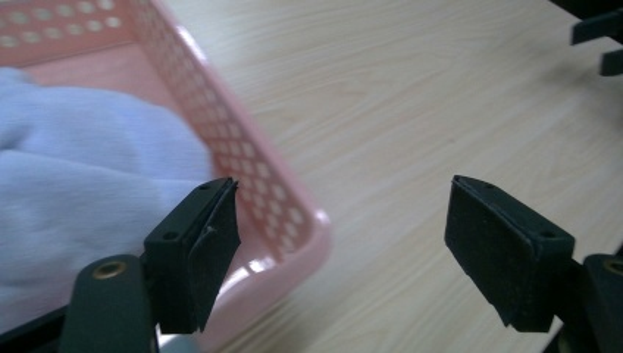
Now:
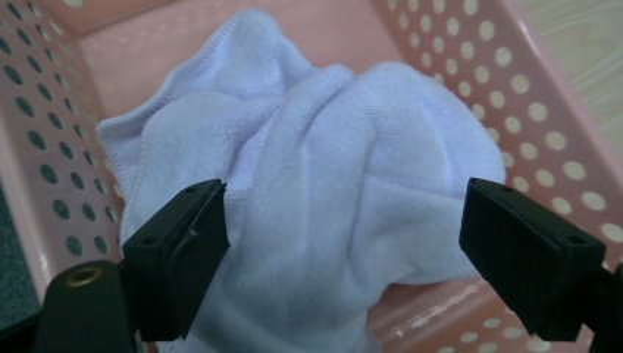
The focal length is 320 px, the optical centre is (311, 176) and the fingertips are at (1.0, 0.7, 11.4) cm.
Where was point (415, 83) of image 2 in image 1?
[117, 99]
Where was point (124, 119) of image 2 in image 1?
out of view
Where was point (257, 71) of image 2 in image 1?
out of view
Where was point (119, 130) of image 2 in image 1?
out of view
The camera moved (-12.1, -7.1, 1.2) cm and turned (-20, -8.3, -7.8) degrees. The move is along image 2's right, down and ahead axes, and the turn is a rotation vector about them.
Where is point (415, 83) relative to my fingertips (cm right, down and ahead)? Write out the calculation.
Same point in image 1: (117, 99)
Lens distortion: small
Corrected for the turn = (117, 99) rotated by (20, 8.3, 7.8) degrees = (170, -51)
Shift in x = 170 − 415 = -245 px
Pixels from centre = 170 − 311 = -141 px
Depth = (focal length × move right − pixels from centre × move ahead) / shift = (320 × (-12.1) − (-141) × 1.2) / (-245) = (-3872 − (-169.2)) / (-245) = -3702.8 / (-245) = 15.1 cm
Right of the camera = (x − centre x) × depth / focal length = (415 − 311) × 15.1 / 320 = 4.9 cm
Down from the camera = (y − centre y) × depth / focal length = (83 − 176) × 15.1 / 320 = -4.4 cm
Offset = (right, down, depth) − fingertips = (4.9, -4.4, 15.1) − (1.0, 0.7, 11.4) = (3.9, -5.1, 3.7) cm
Is that point where the fingertips would close? no
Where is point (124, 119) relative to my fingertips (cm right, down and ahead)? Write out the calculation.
Same point in image 1: out of view, so can't triangulate
Depth by eye ≈ 17.2 cm
Right of the camera ≈ -10.2 cm
Down from the camera ≈ -3.1 cm
Offset = (right, down, depth) − fingertips = (-10.2, -3.1, 17.2) − (1.0, 0.7, 11.4) = (-11.2, -3.8, 5.8) cm
Is that point where the fingertips would close? no
